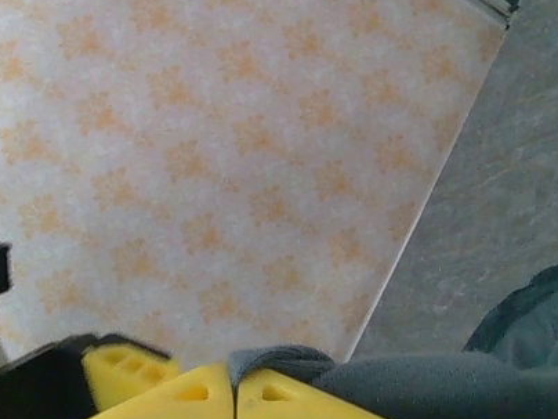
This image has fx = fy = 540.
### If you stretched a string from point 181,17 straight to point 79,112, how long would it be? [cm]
17.2 cm

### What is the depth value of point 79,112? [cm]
63.0 cm

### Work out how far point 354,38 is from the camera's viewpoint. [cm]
72.0 cm

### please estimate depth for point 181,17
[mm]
654 mm

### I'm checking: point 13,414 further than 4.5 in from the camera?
Yes

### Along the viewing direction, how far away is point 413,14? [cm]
74.0 cm

